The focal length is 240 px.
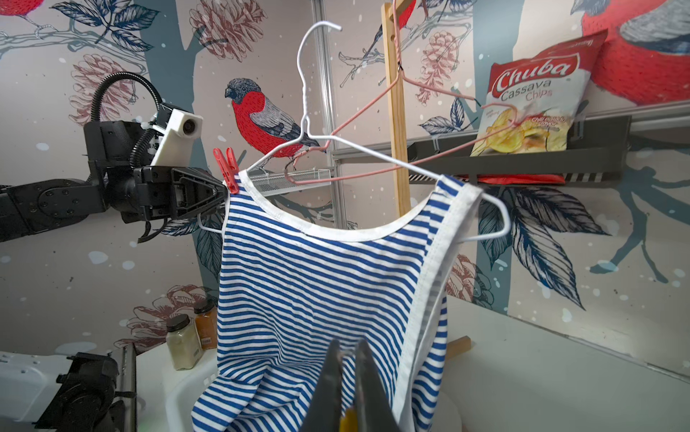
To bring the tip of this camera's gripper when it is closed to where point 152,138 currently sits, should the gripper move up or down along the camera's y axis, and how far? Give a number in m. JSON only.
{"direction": "up", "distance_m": 0.148}

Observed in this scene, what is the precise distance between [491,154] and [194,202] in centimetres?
51.3

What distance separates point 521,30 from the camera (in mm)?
514

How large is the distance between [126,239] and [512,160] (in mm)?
899

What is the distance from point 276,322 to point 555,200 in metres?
0.624

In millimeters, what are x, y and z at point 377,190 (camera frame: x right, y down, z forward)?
(120, -81, 905)

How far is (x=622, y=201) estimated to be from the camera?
0.466 m

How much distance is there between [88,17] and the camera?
0.549 m

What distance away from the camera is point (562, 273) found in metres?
0.553

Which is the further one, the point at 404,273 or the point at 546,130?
the point at 546,130

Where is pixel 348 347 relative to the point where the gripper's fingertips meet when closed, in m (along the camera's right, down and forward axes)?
(0.002, 0.097, 0.190)

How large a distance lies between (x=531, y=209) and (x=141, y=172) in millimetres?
753

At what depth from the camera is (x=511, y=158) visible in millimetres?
420

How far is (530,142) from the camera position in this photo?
0.415 metres

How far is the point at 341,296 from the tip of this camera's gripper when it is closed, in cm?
16.9

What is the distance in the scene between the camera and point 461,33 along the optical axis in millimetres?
599

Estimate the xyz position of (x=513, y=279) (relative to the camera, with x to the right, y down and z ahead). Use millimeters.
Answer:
(432, 160, 626)

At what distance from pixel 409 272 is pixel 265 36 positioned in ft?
2.935

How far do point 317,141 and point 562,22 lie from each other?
29.09 inches

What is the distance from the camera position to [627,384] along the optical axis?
410mm

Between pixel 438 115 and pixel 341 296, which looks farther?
pixel 438 115

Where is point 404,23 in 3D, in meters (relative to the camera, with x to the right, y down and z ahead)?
(0.167, -0.504, 0.691)

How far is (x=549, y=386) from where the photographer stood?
42.0cm

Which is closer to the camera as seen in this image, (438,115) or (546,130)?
(546,130)

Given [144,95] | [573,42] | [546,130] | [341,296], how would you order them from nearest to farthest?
[341,296]
[546,130]
[573,42]
[144,95]

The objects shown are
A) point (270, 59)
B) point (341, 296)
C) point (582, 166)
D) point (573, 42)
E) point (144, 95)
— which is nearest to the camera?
point (341, 296)

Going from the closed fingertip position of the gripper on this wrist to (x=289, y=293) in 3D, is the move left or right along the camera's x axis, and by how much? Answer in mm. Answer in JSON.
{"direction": "left", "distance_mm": 70}
